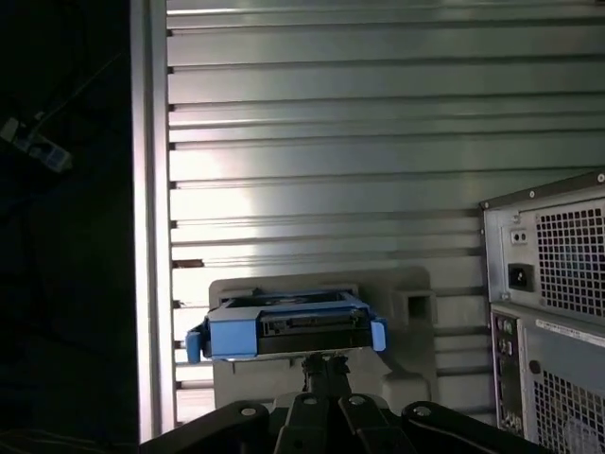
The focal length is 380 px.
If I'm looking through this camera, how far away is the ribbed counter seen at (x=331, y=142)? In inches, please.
15.1 in
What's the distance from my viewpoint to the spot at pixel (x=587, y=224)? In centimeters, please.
25.5 cm
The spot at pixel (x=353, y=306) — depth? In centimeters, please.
24.5 cm
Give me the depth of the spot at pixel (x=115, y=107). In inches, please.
47.4 in
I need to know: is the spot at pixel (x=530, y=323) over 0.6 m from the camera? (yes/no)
no
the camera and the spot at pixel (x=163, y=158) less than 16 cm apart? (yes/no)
no
